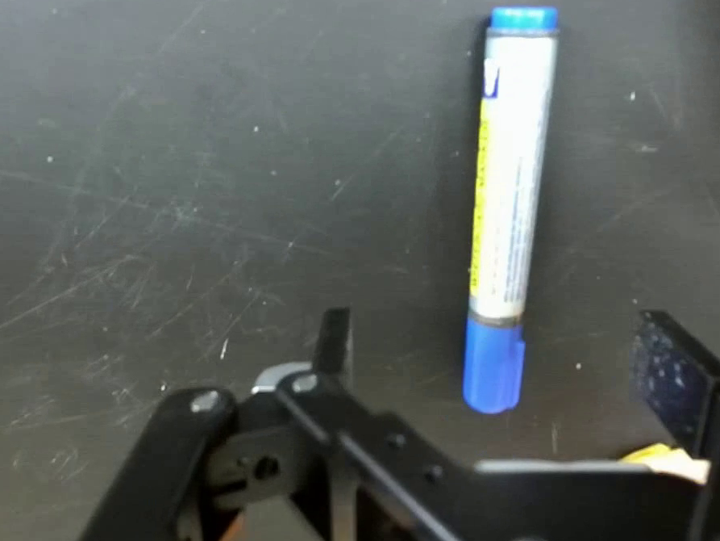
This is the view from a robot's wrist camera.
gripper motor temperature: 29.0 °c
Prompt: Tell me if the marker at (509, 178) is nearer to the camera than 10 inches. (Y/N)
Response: Y

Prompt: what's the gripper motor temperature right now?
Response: the gripper motor is at 29.0 °c.

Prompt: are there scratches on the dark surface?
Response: yes, quite a few

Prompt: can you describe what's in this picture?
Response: a marker with a white body and blue ends lies on a scratched dark surface, with black gripper parts in the foreground and a bit of something yellow near the lower right.

